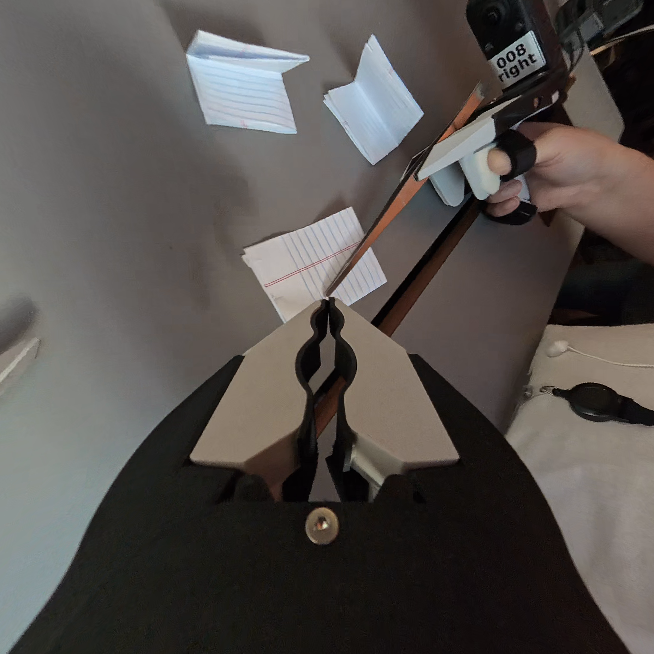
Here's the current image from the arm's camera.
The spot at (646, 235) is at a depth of 306 millimetres.
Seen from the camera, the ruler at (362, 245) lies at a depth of 213 millimetres.
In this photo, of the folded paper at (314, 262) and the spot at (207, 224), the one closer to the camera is the spot at (207, 224).
